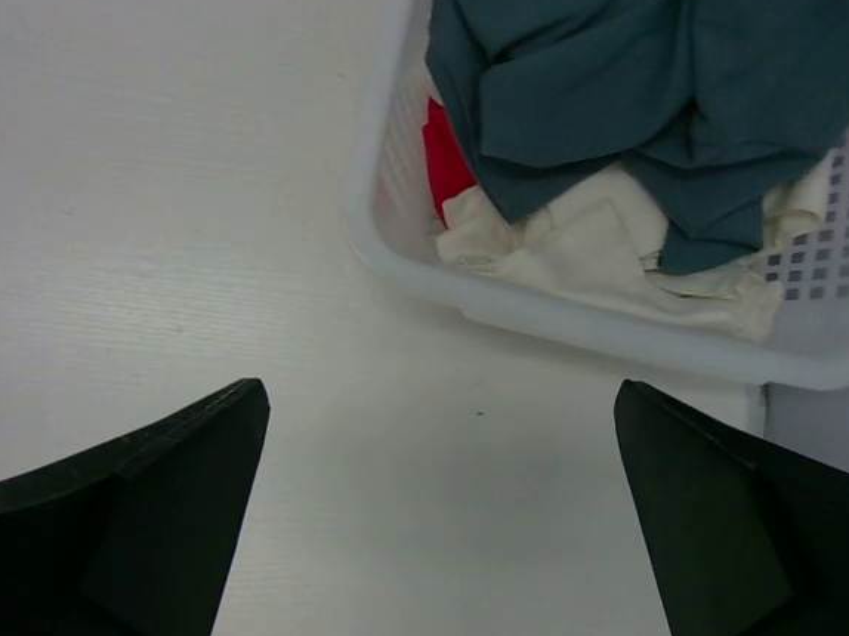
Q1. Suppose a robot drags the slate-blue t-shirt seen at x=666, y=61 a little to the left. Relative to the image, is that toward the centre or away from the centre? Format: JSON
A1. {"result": "toward the centre"}

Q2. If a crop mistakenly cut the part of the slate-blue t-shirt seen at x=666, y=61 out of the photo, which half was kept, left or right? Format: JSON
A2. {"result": "left"}

